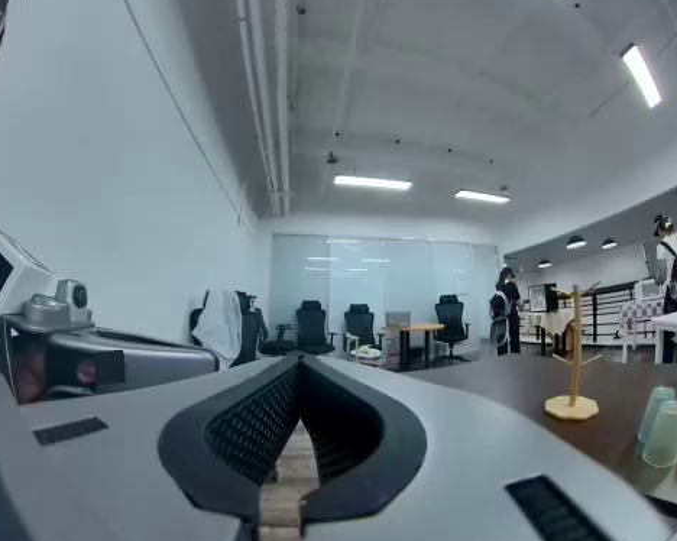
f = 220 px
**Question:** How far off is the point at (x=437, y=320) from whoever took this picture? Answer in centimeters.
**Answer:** 413.4 cm

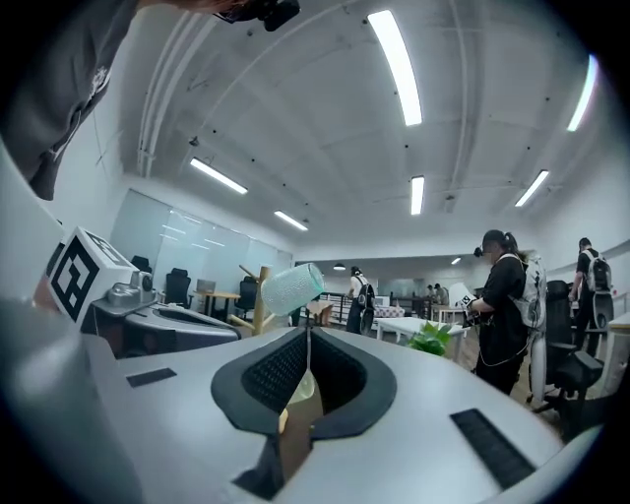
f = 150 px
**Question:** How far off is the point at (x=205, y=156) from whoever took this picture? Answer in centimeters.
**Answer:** 264.1 cm

